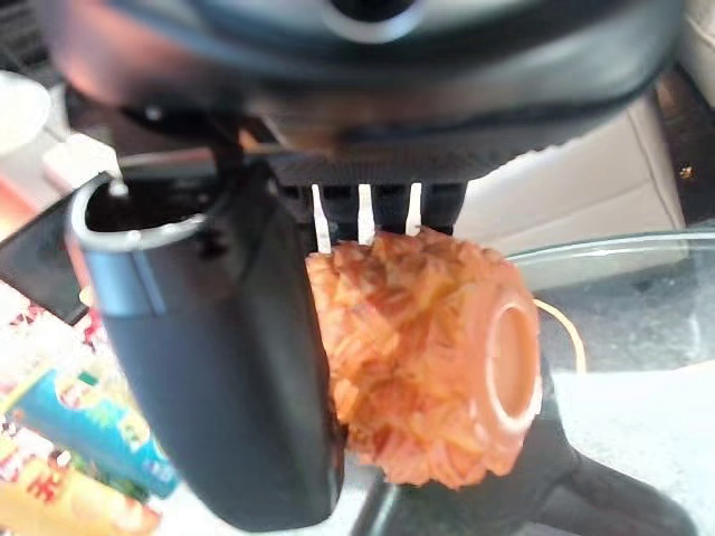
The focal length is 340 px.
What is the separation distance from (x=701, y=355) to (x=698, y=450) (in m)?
0.053

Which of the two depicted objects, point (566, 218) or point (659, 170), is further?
point (566, 218)

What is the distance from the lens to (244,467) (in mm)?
66

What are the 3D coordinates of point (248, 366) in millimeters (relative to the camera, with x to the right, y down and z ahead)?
(-18, 15, 57)

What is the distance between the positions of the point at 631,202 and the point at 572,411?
16.67 inches

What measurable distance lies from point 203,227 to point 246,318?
0.052 feet

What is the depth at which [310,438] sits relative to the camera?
0.239ft

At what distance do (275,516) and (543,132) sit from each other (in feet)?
0.309

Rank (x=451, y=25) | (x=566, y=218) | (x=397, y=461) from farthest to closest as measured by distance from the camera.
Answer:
(x=566, y=218) > (x=397, y=461) > (x=451, y=25)

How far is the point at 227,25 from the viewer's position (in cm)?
3.9

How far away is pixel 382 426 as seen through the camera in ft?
0.296

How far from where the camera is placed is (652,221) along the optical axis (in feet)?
1.506

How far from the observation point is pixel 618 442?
152mm

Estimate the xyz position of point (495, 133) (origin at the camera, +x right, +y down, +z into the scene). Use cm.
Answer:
(2.1, -2.2, 5.2)

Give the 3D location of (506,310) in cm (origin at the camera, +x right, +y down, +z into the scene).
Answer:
(4.4, 1.0, 10.0)

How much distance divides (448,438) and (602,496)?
11.2 cm

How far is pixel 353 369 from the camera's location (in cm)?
9.6

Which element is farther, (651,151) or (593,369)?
(651,151)

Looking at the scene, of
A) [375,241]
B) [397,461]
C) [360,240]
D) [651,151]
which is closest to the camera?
[397,461]

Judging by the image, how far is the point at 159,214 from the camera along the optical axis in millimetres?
49

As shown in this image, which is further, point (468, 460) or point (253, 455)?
point (468, 460)

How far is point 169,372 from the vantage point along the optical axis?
0.054 m
